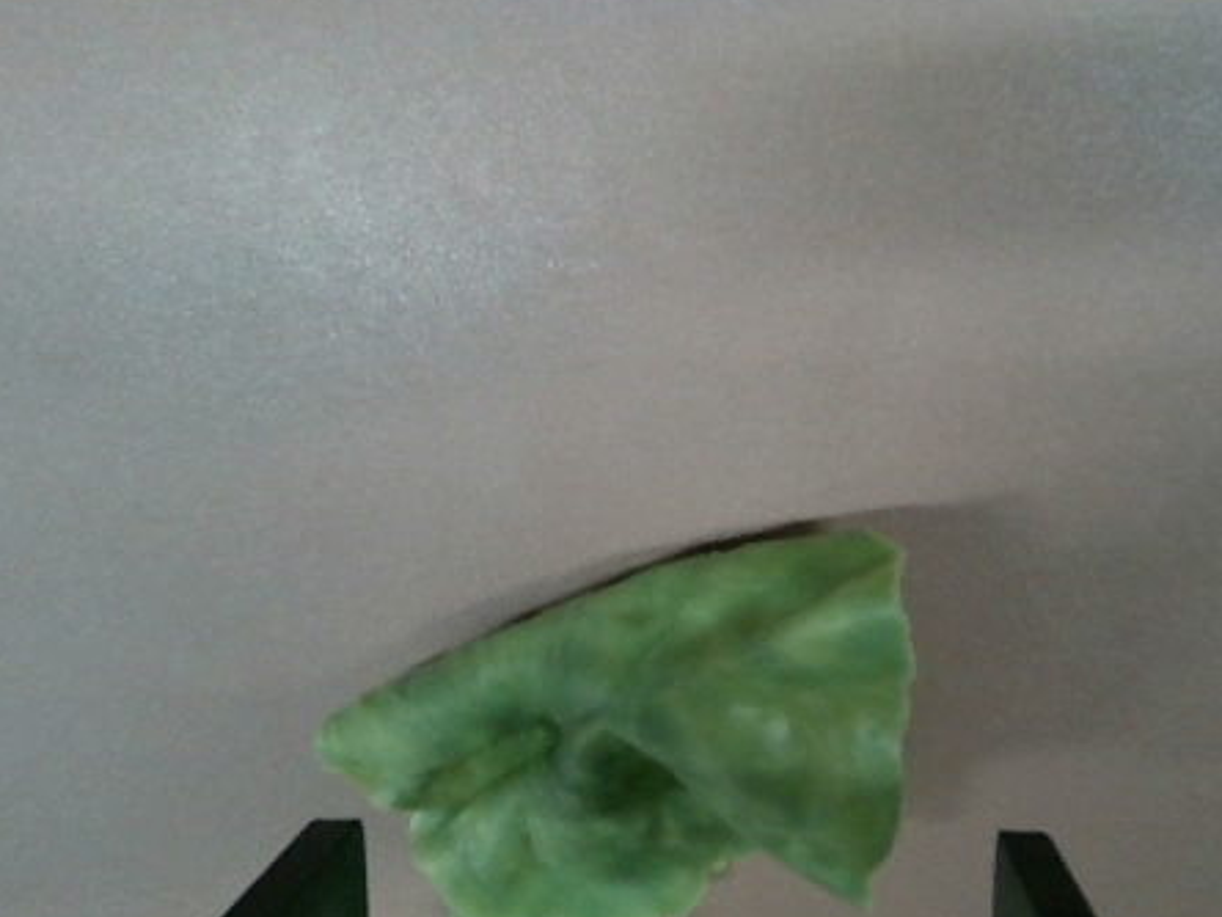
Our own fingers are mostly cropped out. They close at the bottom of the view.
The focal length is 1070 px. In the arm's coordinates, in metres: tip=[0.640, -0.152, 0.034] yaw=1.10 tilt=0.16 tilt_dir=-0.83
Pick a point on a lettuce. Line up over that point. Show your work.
Lettuce: pixel (645, 775)
Where the gripper would land: (698, 797)
Gap right in the picture ≈ -0.009 m
Gap up in the picture ≈ 0.004 m
Picture right, in the arm's axes = (cos(yaw), sin(yaw)) = (cos(1.10), sin(1.10)) = (0.454, 0.891)
Picture up, in the arm's axes = (-sin(yaw), cos(yaw)) = (-0.891, 0.454)
Move = gap right × picture right + gap up × picture up = -0.009 × (0.454, 0.891) + 0.004 × (-0.891, 0.454) = (-0.008, -0.006) m
Target = tip + move = (0.640, -0.152) + (-0.008, -0.006) = (0.632, -0.158) m
Distance to move = √((-0.008)² + (-0.006)²) = 0.010 m
Lined up already (within 0.02 m)? 0.010 < 0.02, so yes
